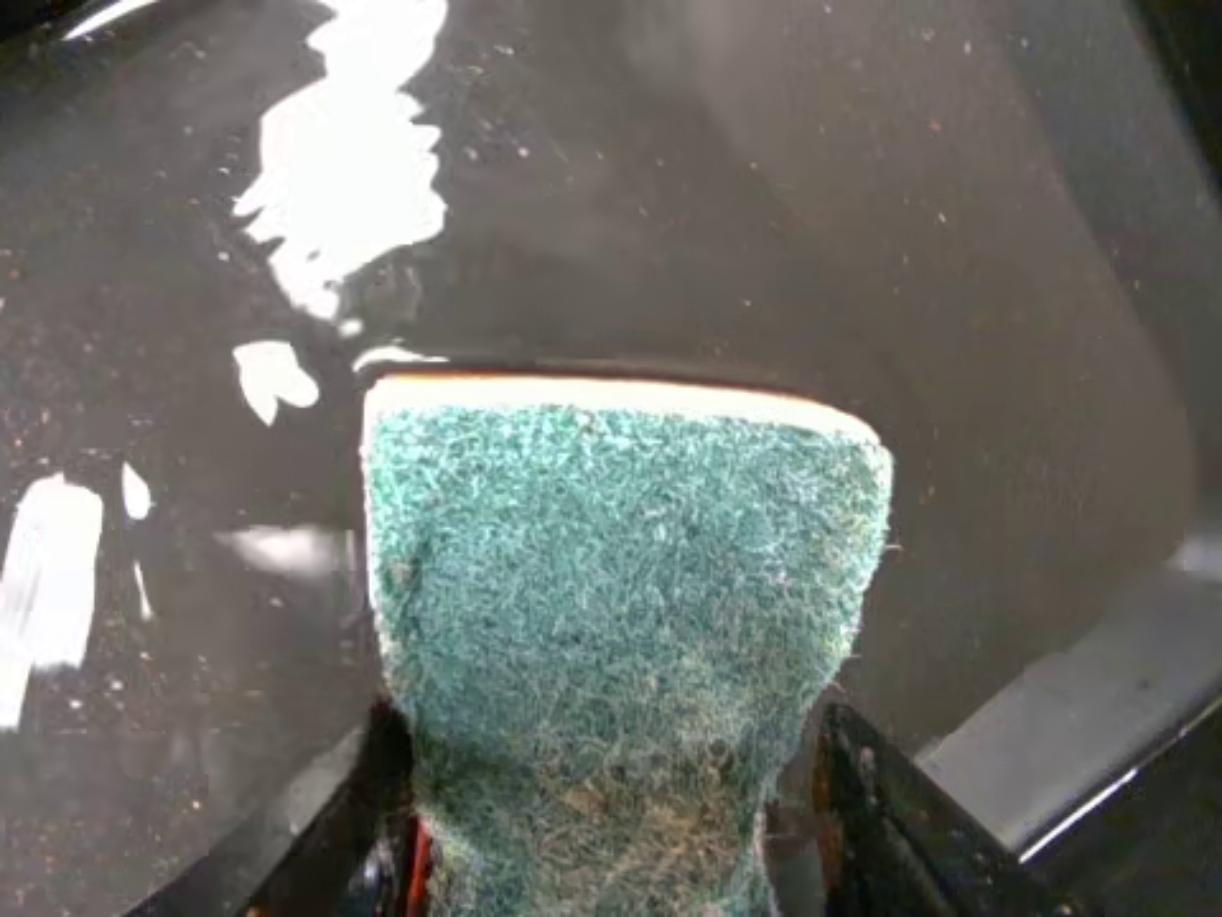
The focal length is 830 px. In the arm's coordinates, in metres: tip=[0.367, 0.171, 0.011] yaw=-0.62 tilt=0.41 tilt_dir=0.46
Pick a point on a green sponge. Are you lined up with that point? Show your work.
Green sponge: at (617, 587)
Where the gripper would land: (608, 754)
Gap right in the picture ≈ 0.000 m
Gap up in the picture ≈ 0.021 m
Picture right, in the arm's axes = (cos(yaw), sin(yaw)) = (cos(-0.62), sin(-0.62)) = (0.814, -0.581)
Picture up, in the arm's axes = (-sin(yaw), cos(yaw)) = (0.581, 0.814)
Move = gap right × picture right + gap up × picture up = 0.000 × (0.814, -0.581) + 0.021 × (0.581, 0.814) = (0.012, 0.017) m
Goal = tip + move = (0.367, 0.171) + (0.012, 0.017) = (0.379, 0.188) m
Length of the move = √(0.012² + 0.017²) = 0.021 m
Lined up (within 0.02 m)? 0.021 ≥ 0.02, so no
